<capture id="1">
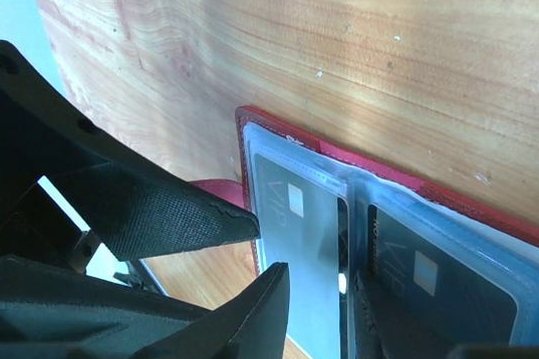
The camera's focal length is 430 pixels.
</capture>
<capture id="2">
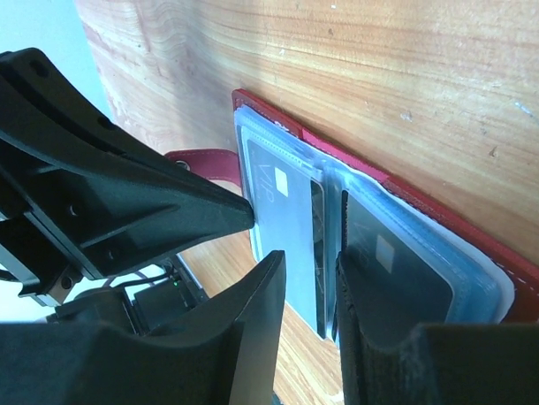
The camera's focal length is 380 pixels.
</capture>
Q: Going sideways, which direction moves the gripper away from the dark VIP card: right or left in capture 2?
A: left
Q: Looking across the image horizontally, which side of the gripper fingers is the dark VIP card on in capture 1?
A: right
